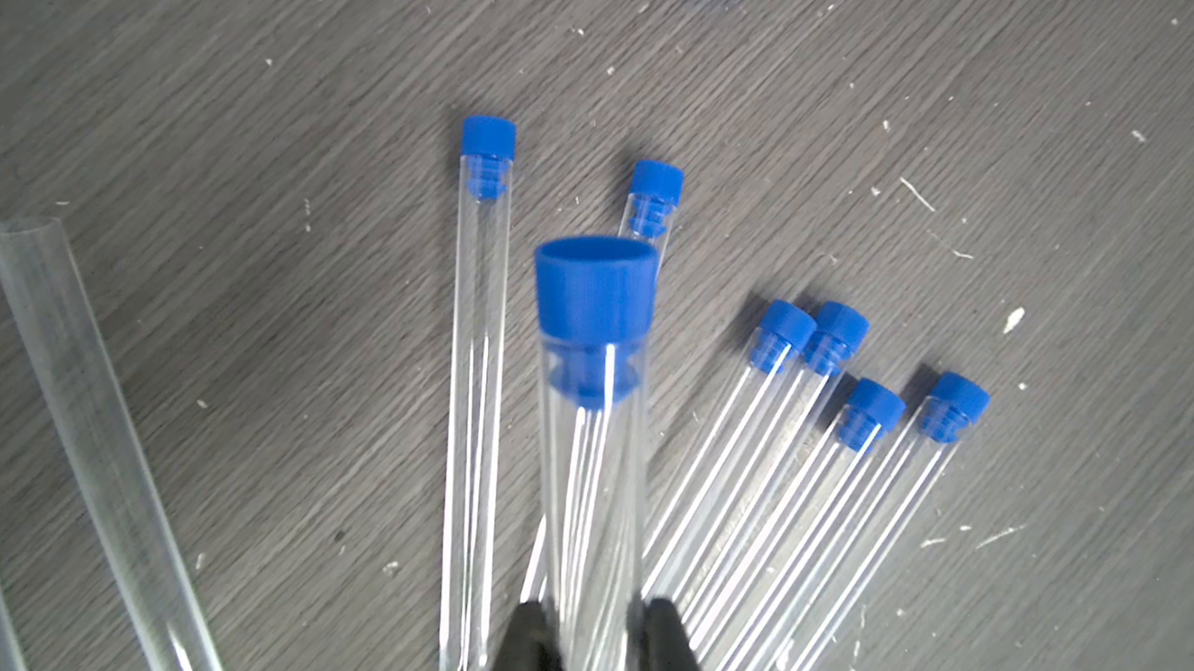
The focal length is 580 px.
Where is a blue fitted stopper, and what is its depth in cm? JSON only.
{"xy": [959, 399], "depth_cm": 19.1}
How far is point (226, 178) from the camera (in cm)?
16.7
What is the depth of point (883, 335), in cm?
20.0
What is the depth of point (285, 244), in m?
0.170
